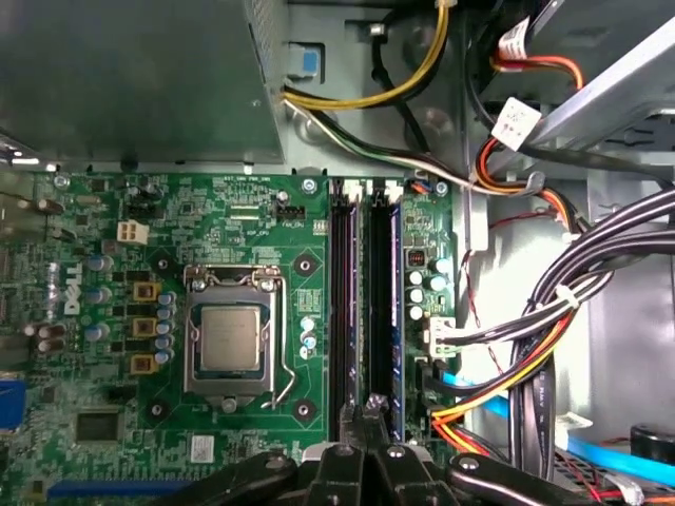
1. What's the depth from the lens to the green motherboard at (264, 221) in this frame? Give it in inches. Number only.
8.9
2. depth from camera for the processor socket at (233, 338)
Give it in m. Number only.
0.213
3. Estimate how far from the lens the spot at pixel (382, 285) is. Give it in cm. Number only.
21.7
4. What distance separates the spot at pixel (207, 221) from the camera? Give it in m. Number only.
0.224
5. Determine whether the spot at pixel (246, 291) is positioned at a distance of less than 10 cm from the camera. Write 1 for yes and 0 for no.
0
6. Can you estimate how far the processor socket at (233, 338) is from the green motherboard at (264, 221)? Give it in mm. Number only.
64
